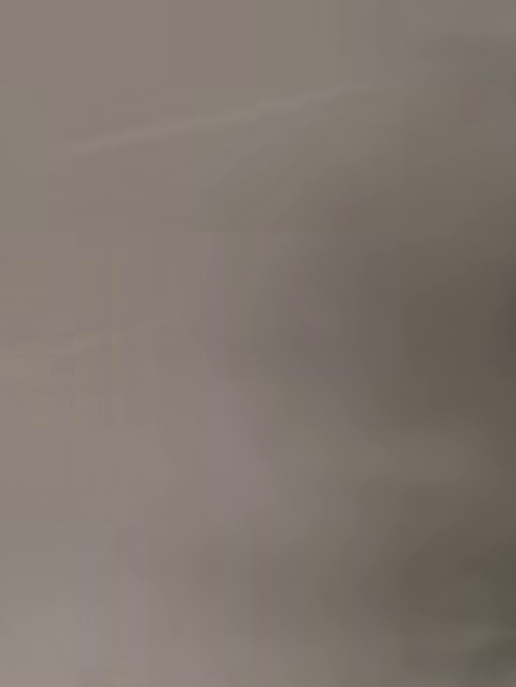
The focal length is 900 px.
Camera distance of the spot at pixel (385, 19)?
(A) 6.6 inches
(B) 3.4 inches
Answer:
A
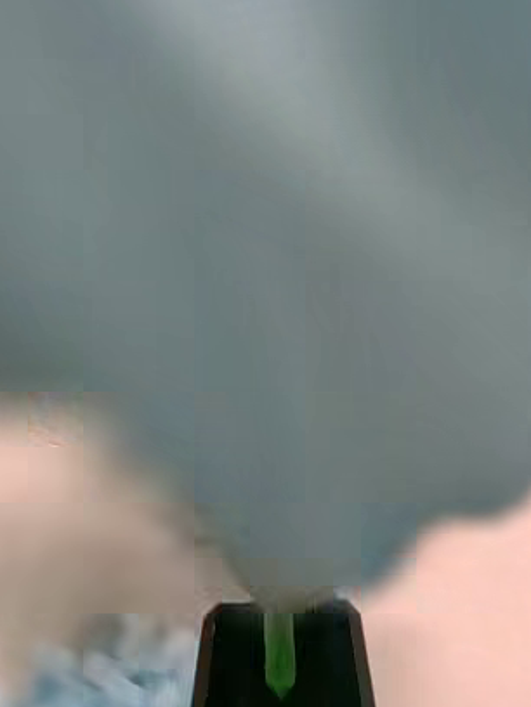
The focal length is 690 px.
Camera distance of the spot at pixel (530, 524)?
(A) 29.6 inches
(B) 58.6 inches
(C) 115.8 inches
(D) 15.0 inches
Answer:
D
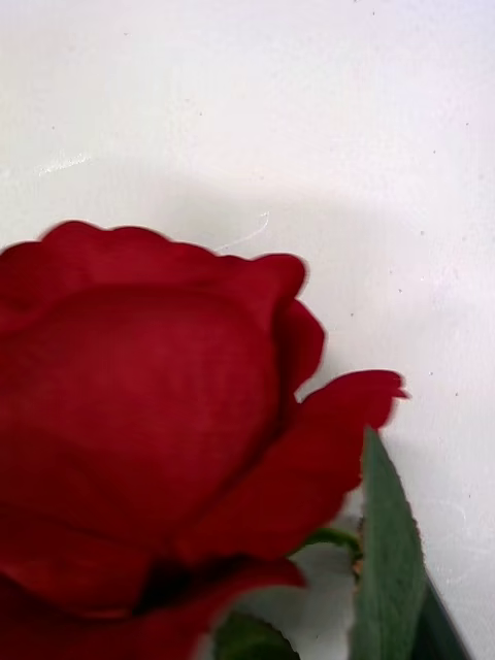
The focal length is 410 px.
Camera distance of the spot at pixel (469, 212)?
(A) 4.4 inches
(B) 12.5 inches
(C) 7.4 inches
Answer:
A
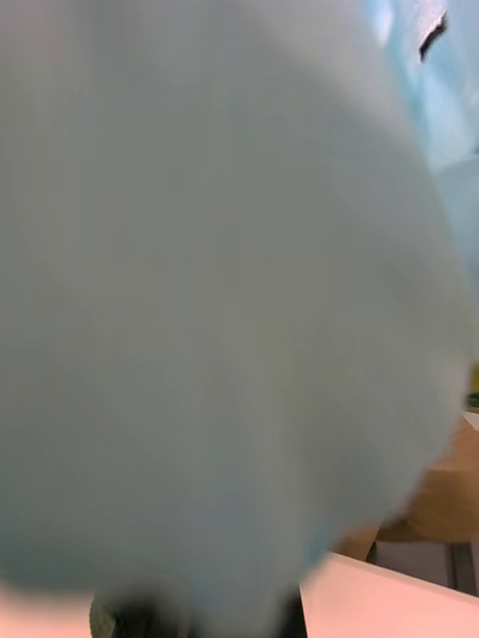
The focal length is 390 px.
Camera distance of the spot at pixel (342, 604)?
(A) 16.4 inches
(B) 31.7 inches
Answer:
A
